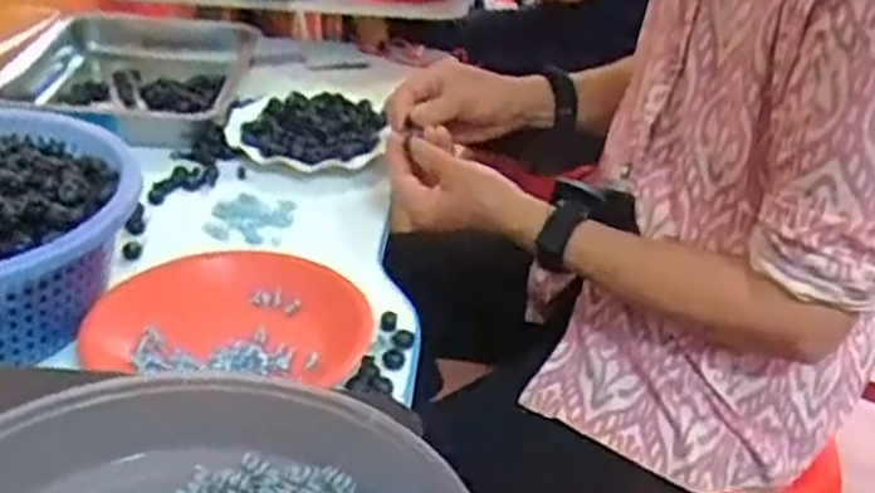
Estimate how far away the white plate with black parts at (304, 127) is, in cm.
96.3
